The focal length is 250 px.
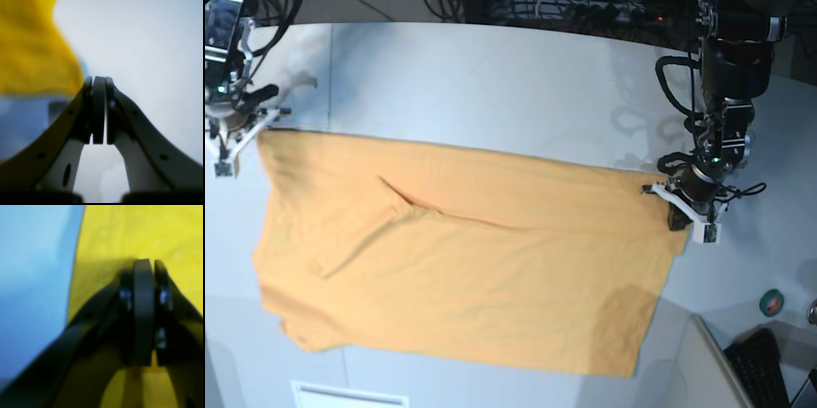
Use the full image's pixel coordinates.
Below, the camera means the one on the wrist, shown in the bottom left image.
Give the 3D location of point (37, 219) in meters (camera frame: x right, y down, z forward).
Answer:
(-0.033, -0.046, 0.134)

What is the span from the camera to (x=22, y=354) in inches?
5.18

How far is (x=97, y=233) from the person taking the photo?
13.3cm

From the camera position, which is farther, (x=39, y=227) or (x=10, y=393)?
(x=39, y=227)

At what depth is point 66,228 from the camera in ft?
0.434

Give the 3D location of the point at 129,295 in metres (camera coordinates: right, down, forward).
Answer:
(0.011, -0.004, 0.092)

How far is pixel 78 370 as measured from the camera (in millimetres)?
71

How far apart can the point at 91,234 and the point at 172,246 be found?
0.044 m

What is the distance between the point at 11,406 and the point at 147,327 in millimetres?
51

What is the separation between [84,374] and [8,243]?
0.092 metres

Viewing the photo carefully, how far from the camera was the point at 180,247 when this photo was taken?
12.8cm

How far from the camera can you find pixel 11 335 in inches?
5.25

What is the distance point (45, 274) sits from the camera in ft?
0.436

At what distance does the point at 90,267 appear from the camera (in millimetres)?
132

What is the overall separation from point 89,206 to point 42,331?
0.230 ft

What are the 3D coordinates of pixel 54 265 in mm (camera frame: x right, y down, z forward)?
(-23, -22, 133)

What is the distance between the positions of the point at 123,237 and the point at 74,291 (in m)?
0.039

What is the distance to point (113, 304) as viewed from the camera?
91mm

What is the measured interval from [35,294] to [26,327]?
17 millimetres
